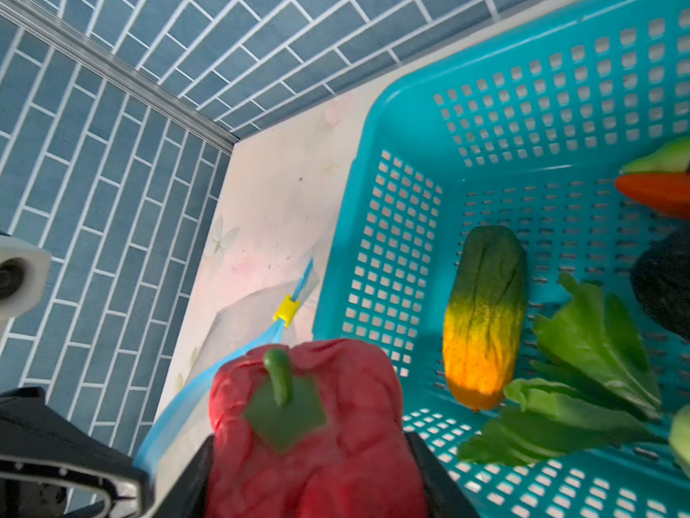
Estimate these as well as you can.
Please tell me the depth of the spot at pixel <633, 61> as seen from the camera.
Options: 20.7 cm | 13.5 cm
20.7 cm
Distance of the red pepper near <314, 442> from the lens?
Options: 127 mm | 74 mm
74 mm
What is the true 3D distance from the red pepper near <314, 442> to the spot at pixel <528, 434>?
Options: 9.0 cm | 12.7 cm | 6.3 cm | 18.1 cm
18.1 cm
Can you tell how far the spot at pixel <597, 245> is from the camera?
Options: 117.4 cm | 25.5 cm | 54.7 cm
25.5 cm
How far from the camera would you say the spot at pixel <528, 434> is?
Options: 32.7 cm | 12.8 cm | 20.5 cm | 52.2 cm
20.5 cm
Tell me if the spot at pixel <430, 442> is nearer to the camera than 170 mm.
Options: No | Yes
No
